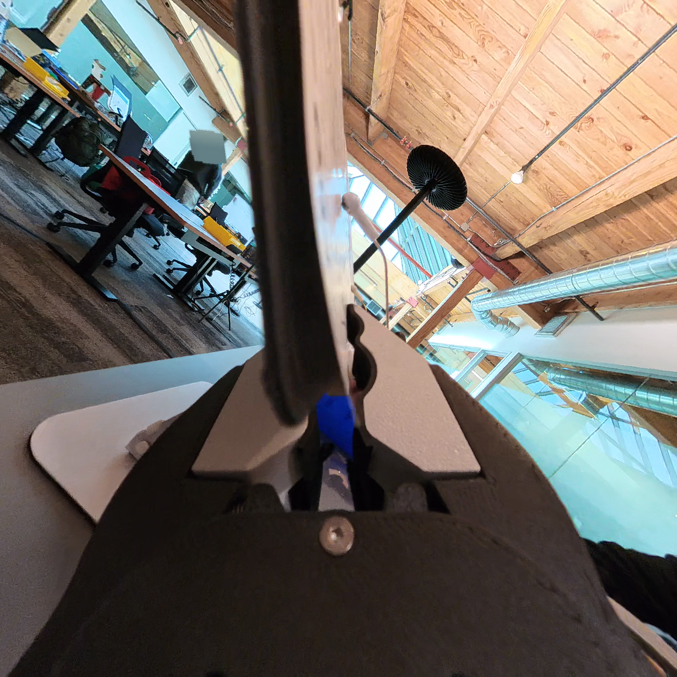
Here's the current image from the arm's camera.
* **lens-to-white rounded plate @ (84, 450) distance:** 0.19 m
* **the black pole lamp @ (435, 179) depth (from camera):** 1.55 m
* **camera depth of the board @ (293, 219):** 0.05 m
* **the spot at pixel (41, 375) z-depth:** 1.12 m
